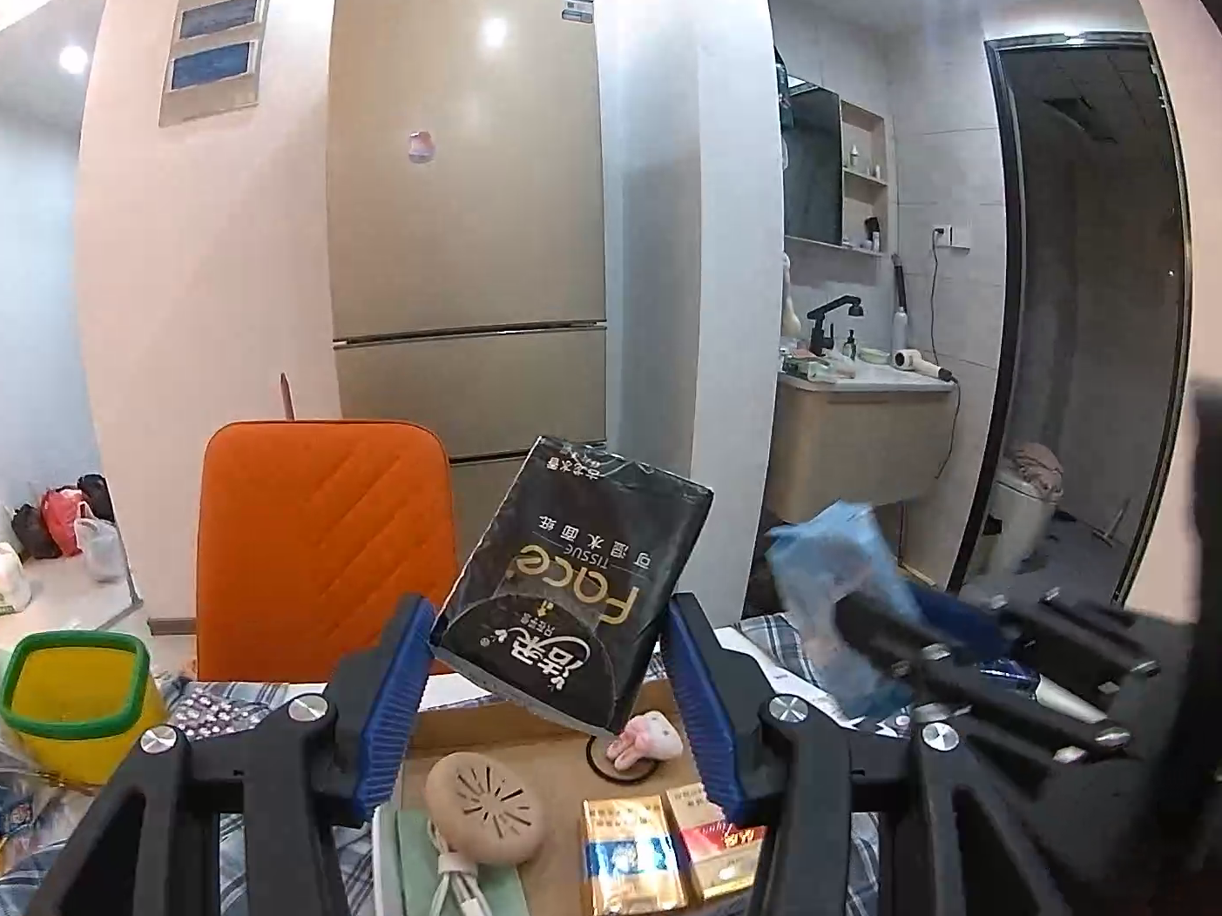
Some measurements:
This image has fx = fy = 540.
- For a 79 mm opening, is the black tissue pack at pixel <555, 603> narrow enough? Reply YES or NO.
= YES
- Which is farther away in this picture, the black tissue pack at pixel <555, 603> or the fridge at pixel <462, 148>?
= fridge
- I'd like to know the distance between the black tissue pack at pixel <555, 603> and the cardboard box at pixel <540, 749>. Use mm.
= 295
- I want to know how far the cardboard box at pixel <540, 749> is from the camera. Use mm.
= 353
